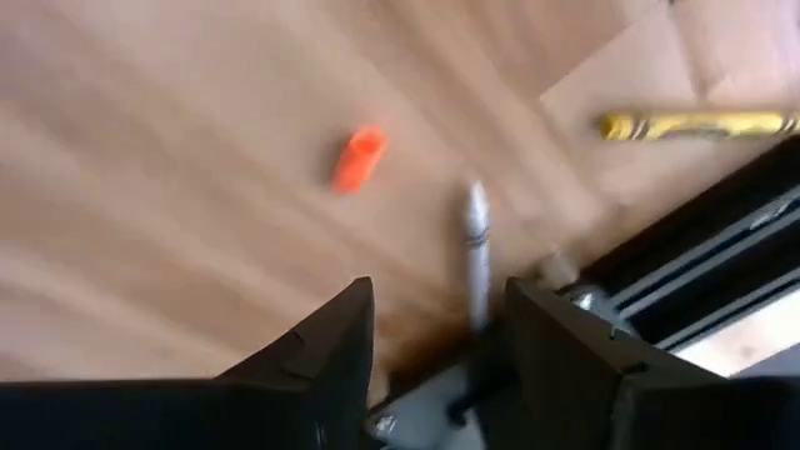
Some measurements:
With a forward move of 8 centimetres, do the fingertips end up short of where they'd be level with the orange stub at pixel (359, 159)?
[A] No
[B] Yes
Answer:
[A] No
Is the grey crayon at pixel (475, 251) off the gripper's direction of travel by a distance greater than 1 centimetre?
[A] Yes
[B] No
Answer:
[A] Yes
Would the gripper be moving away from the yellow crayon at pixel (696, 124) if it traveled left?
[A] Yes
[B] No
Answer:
[A] Yes
